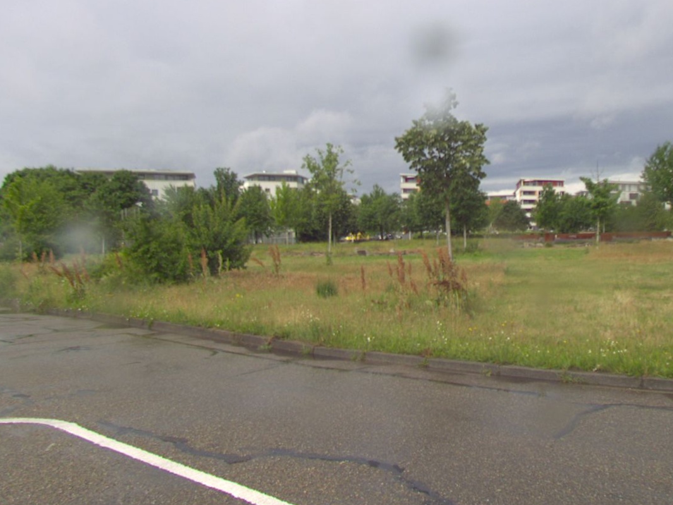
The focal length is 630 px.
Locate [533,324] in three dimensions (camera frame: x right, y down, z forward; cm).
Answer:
(303, 107, 947)

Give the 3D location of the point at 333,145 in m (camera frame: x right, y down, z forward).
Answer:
(-0.09, -4.98, 30.28)

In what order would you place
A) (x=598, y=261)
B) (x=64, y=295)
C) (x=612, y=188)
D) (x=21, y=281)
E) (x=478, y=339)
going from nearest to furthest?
(x=478, y=339), (x=64, y=295), (x=21, y=281), (x=598, y=261), (x=612, y=188)

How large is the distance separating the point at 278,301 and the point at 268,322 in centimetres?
284

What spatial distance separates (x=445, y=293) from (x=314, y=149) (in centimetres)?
1896

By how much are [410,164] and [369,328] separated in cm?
1001

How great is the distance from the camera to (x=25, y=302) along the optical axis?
18991 mm

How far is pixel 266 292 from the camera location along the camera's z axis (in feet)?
48.3

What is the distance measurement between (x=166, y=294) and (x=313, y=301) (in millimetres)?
5301

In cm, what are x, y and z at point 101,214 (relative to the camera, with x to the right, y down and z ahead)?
(-1696, -267, 4715)

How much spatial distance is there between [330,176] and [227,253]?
9.61 m

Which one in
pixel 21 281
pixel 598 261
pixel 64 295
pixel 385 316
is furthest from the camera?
pixel 598 261

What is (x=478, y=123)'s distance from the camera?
723 inches

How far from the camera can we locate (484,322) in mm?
9825

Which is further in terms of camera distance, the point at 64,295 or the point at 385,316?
the point at 64,295

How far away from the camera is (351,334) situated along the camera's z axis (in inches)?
372

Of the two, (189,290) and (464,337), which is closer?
(464,337)

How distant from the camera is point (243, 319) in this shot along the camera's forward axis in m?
11.3

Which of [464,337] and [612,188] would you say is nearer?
[464,337]

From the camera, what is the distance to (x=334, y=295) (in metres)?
14.0

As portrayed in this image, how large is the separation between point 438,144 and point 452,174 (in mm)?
1418

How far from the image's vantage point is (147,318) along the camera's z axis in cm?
1327

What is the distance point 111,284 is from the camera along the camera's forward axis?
770 inches
